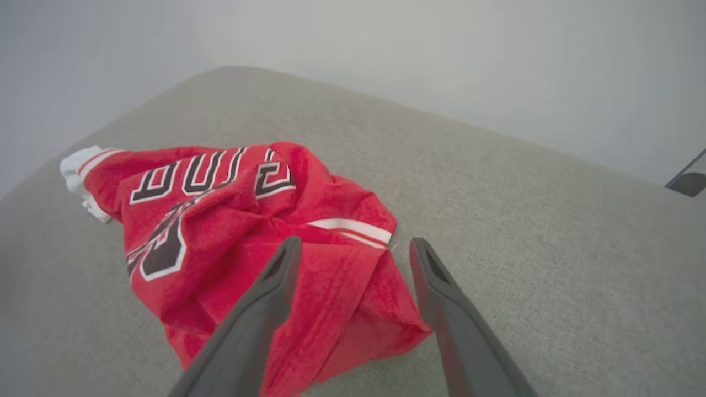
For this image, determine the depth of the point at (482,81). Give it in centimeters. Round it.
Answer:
Roughly 49 cm from the viewpoint.
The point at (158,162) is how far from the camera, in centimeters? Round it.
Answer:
I'd say 26 cm.
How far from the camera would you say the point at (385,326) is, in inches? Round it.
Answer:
Approximately 6 in.
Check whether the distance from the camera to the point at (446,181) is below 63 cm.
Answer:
Yes.
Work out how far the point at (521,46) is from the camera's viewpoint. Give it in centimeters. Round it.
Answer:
It's roughly 42 cm from the lens.
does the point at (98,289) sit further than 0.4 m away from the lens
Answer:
No.
